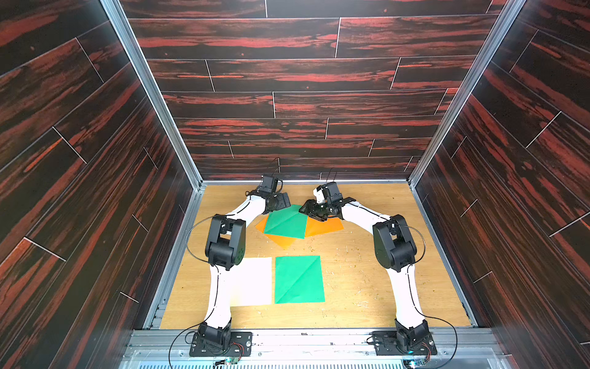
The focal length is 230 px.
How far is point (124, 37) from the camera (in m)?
0.724
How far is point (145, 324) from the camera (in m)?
0.838
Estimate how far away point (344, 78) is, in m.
0.833
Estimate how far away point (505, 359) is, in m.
0.733
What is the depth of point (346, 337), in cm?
77.5
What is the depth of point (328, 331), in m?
0.789
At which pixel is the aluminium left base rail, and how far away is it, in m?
(154, 320), 0.822 m
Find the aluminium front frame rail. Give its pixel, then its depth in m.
(169, 348), 0.686 m
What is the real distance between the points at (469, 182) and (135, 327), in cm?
132.4
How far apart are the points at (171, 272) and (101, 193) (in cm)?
43.6
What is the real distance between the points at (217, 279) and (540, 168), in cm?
92.4
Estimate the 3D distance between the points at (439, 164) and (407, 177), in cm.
23.5
